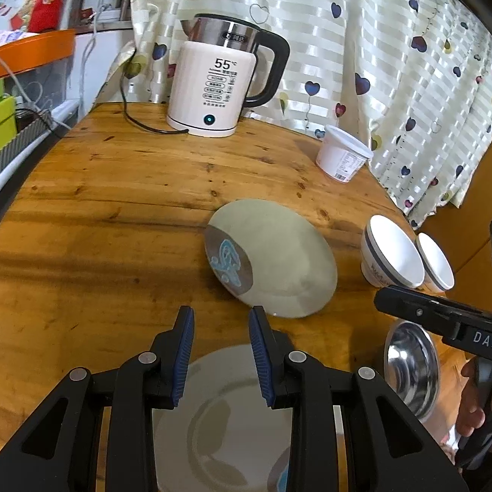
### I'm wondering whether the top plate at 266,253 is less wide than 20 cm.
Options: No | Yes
Yes

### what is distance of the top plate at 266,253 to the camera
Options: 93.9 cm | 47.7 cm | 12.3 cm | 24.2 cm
24.2 cm

